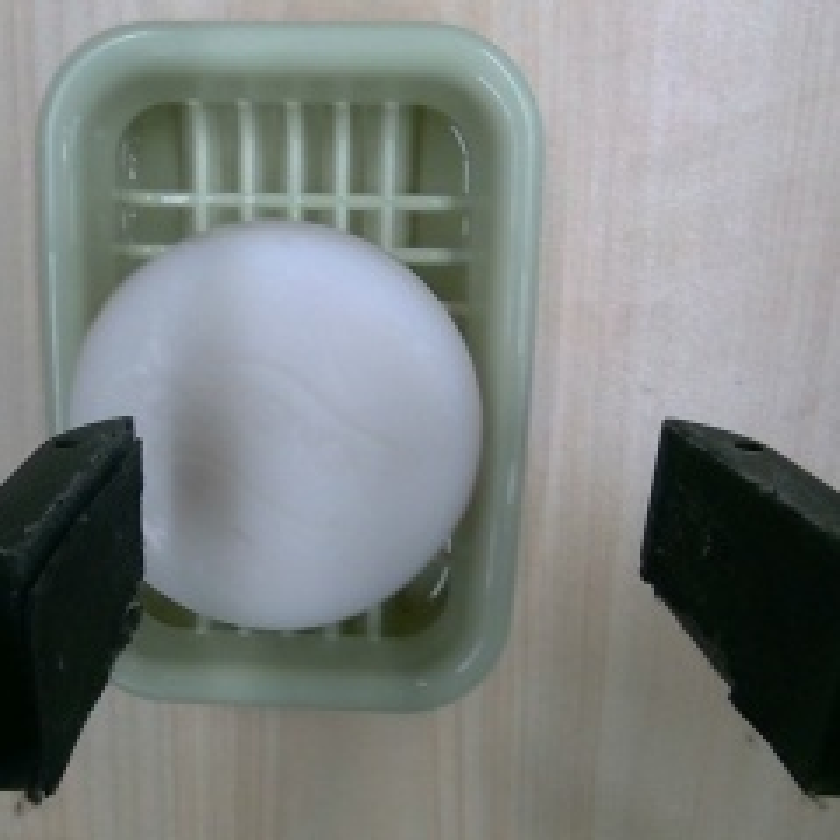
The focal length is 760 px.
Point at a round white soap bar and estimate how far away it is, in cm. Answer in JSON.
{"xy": [274, 351], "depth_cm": 11.0}
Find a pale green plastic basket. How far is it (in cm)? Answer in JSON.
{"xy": [358, 127], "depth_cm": 13.9}
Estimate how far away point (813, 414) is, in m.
0.162
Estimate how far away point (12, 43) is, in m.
0.155
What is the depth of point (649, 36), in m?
0.148
